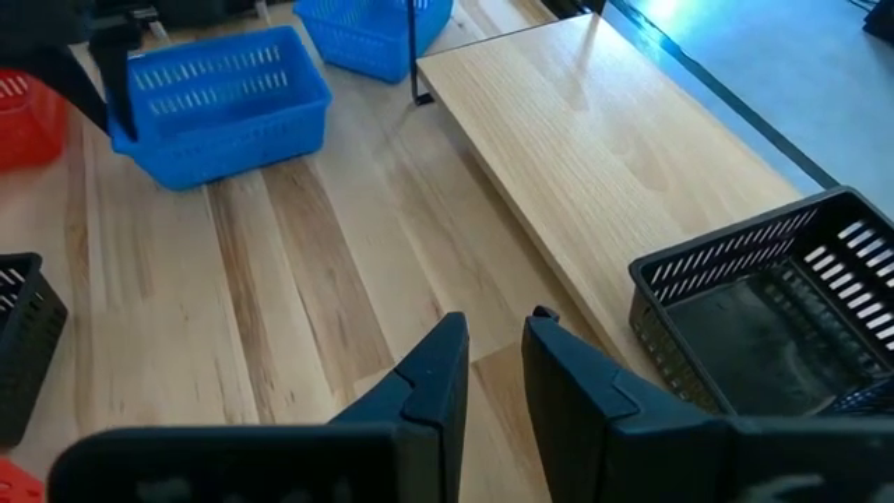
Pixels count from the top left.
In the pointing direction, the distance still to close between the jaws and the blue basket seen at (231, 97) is 351 millimeters.
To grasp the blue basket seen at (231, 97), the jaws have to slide left.
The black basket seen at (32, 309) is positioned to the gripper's left.
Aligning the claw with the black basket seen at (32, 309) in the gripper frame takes 260 millimeters left and 69 millimeters down.
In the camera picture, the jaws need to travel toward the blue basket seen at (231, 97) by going up.
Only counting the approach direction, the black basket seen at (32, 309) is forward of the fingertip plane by 140 millimeters.
